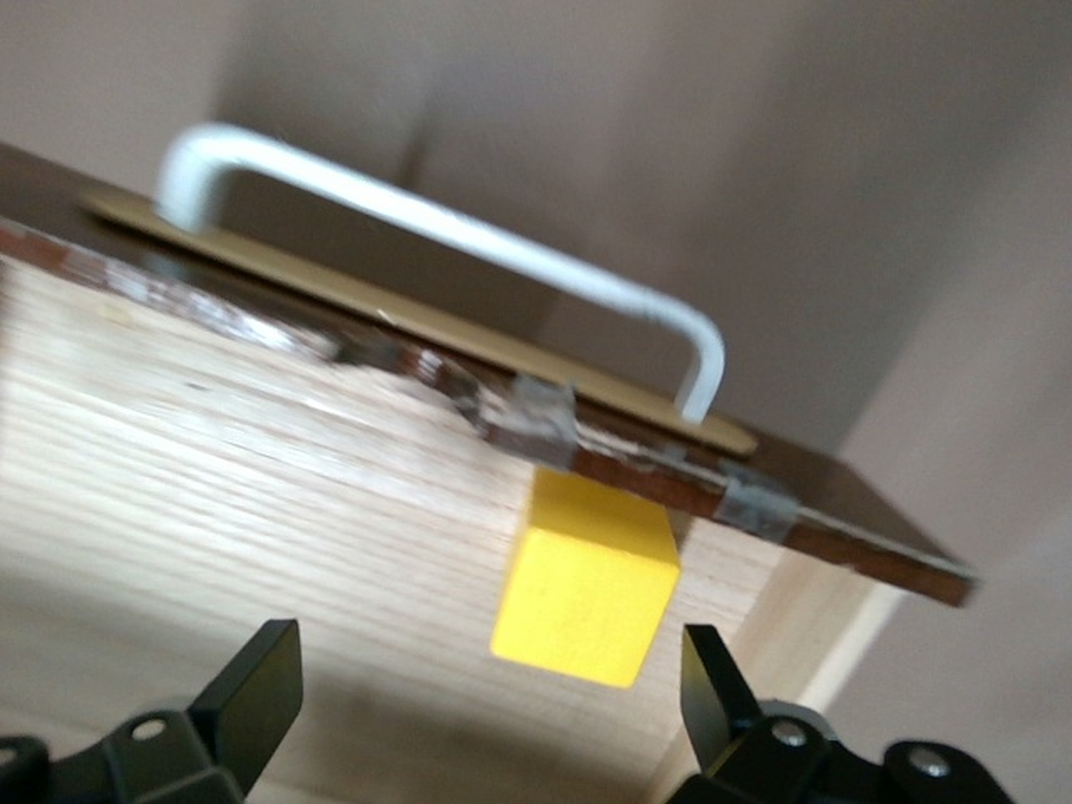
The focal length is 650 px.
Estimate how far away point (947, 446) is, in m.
0.348
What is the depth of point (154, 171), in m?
0.308
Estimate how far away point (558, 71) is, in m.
0.286
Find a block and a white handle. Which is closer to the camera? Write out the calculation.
Block: at (597, 568), depth ~ 20.0 cm
White handle: at (206, 151), depth ~ 17.4 cm
Comparison: 17.4 < 20.0
Answer: white handle
